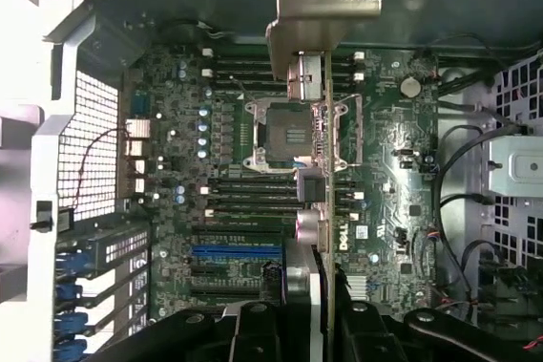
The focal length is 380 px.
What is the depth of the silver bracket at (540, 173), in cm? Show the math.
Real size: about 4.8 cm
Edges: (540, 137), (540, 197)
Size in the image = 197 - 137 = 60 px
Distance from the camera = focal length * real size / size in the image = 380 * 4.8 / 60 = 30.4 cm
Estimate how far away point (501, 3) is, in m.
0.266
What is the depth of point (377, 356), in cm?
8.4
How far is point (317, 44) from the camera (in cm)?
11.9
